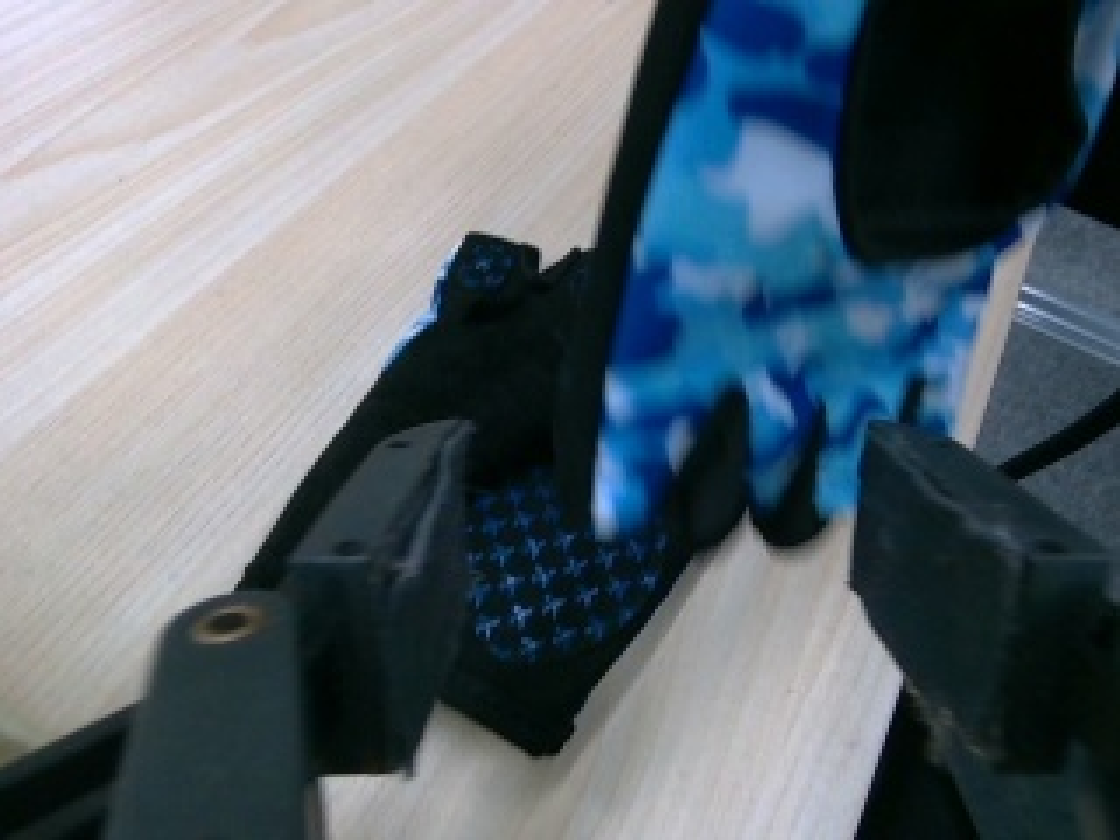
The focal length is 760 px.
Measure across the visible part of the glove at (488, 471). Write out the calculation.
True size ≈ 7.8 cm
Edges: (370, 393), (668, 590)
Apparent size = √((668 - 370)² + (590 - 393)²) = 357 px
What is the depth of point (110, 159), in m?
0.215
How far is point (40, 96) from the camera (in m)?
0.224
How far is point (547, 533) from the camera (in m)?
0.157
